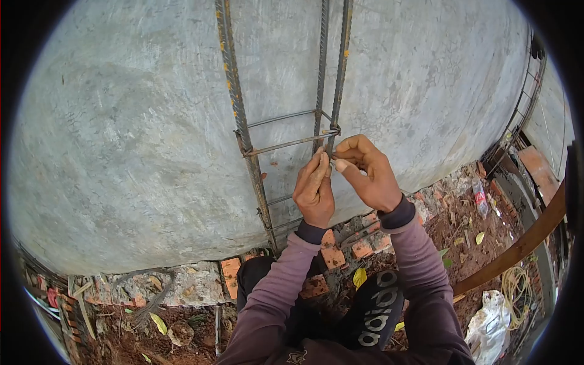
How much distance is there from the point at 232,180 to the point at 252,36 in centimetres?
27.8

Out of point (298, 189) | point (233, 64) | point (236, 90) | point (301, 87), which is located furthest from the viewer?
point (298, 189)

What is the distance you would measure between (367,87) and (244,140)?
245 mm

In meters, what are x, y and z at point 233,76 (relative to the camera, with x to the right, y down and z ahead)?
(-0.059, -0.107, 0.151)

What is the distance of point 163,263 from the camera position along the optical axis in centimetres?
57.5

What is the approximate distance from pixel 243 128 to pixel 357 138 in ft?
0.552

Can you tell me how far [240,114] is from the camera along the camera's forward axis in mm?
189

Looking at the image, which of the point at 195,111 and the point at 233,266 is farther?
the point at 233,266

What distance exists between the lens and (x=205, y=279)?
614 millimetres

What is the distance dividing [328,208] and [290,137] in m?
0.145

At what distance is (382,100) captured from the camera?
325mm

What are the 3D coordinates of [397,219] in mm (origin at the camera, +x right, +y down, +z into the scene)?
(158, 48, 252)

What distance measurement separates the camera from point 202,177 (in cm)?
34.3

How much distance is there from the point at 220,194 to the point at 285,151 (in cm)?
17.6

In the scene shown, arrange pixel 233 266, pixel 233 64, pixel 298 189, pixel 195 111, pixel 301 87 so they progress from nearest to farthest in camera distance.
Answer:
pixel 233 64 < pixel 195 111 < pixel 301 87 < pixel 298 189 < pixel 233 266

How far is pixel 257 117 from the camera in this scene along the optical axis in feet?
0.929

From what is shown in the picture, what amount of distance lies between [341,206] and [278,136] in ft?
1.427

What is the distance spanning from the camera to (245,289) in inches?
17.91

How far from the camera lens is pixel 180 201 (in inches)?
14.47

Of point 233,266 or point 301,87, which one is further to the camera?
point 233,266

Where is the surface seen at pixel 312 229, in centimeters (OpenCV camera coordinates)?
(3.4, 7.9, 34.1)

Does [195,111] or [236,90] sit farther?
[195,111]

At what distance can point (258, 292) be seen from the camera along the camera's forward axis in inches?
12.93
